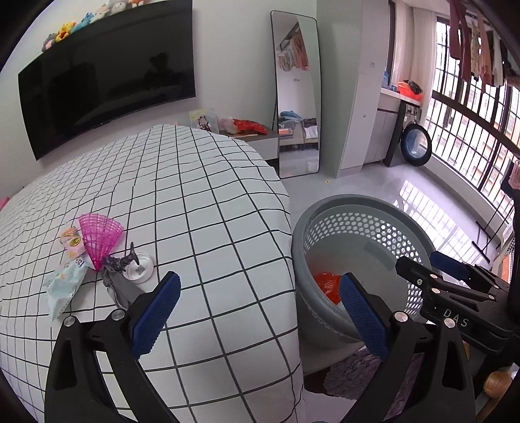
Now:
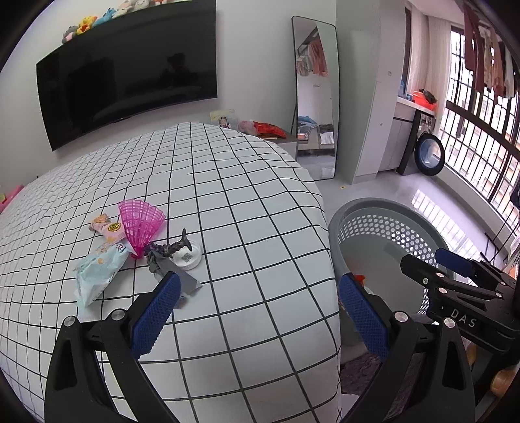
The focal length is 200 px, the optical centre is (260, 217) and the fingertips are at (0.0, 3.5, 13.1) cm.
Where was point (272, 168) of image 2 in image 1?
[234, 169]
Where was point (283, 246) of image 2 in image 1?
[235, 255]
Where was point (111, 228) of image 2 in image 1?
[72, 243]
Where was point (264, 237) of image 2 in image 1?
[216, 246]
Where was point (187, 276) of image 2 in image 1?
[138, 289]
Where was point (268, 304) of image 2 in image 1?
[215, 320]
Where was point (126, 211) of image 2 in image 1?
[84, 225]
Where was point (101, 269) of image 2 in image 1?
[64, 284]
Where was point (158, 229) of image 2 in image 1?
[116, 241]
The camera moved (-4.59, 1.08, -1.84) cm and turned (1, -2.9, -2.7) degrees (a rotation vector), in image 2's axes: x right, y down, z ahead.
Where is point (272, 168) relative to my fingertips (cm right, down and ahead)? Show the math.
In image 1: (234, 169)
Lens distortion: small
Without the rotation = (234, 169) rotated by (-1, 2.9, 2.7) degrees = (246, 172)
Shift in x = 246 - 272 = -26 px
Pixels from centre = 246 - 260 = -14 px
Depth = (focal length * move right - pixels from centre * move ahead) / shift = (200 * (-4.59) - (-14) * (-1.84)) / (-26) = (-918 - 25.76) / (-26) = -943.76 / (-26) = 36.3 cm
Right of the camera ≈ 2.2 cm
Down from the camera ≈ -9.1 cm
Offset = (right, down, depth) - fingertips = (2.2, -9.1, 36.3) - (0.0, 3.5, 13.1) = (2.2, -12.6, 23.2) cm
Would closing now pinch that exact spot? no
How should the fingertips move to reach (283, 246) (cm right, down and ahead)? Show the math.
In image 1: (235, 255)
Lens distortion: small
Without the rotation = (235, 255) rotated by (-1, 2.9, 2.7) degrees = (243, 257)
Shift in x = 243 - 283 = -40 px
Pixels from centre = 243 - 260 = -17 px
Depth = (focal length * move right - pixels from centre * move ahead) / shift = (200 * (-4.59) - (-17) * (-1.84)) / (-40) = (-918 - 31.28) / (-40) = -949.28 / (-40) = 23.7 cm
Right of the camera = (x - centre x) * depth / focal length = (283 - 260) * 23.7 / 200 = 2.7 cm
Down from the camera = (y - centre y) * depth / focal length = (246 - 217) * 23.7 / 200 = 3.4 cm
Offset = (right, down, depth) - fingertips = (2.7, 3.4, 23.7) - (0.0, 3.5, 13.1) = (2.7, -0.1, 10.6) cm
Would closing now pinch that exact spot? no
